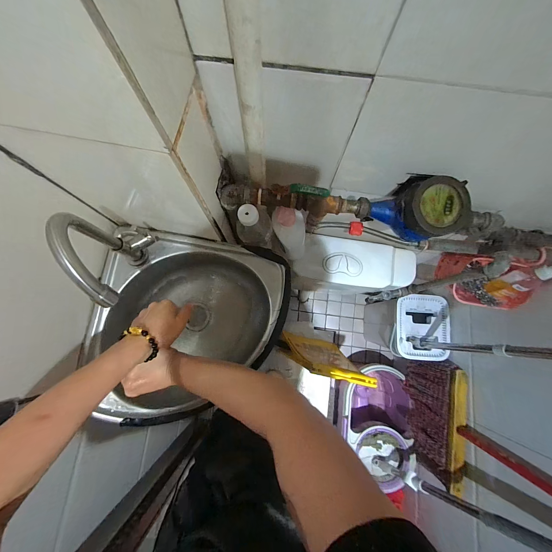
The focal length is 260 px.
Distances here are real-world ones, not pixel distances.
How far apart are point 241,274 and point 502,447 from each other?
772 millimetres

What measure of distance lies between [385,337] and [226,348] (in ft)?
2.490

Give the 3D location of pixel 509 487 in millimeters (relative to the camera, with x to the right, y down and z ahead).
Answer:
(581, 526, 636)

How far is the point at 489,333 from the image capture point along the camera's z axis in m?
0.795

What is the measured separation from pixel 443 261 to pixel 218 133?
621mm

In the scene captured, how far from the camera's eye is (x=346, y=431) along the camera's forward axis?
1.018 meters

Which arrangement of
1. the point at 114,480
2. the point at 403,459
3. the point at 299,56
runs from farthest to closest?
the point at 403,459 → the point at 114,480 → the point at 299,56

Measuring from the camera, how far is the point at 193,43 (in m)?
0.238

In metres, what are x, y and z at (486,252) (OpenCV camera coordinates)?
(0.425, -0.047, 0.516)

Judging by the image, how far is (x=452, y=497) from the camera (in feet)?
2.190

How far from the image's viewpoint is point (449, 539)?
0.761 meters

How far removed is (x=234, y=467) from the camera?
42.7 cm

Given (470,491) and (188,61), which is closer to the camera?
(188,61)

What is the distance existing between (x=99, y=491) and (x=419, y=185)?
0.866 meters

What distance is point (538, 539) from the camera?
1.632 feet

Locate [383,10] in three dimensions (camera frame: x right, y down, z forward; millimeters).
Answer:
(83, -206, 198)

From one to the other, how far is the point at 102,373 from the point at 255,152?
0.327 m

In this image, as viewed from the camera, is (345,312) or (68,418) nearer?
(68,418)

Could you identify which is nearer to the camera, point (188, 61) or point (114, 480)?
point (188, 61)

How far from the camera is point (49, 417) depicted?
25.0cm

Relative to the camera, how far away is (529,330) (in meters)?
0.669

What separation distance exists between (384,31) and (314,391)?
134.2 cm

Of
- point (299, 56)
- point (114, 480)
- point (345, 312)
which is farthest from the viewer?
point (345, 312)
